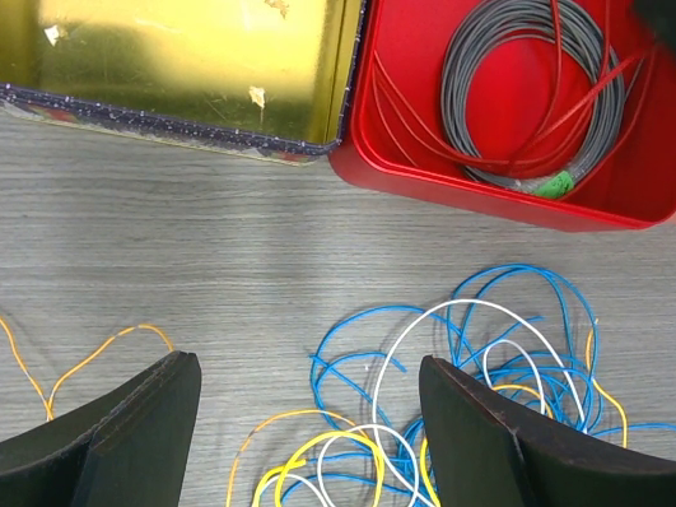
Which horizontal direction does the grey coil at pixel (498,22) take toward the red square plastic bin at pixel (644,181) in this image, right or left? right
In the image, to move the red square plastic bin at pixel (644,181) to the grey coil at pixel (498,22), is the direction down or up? up
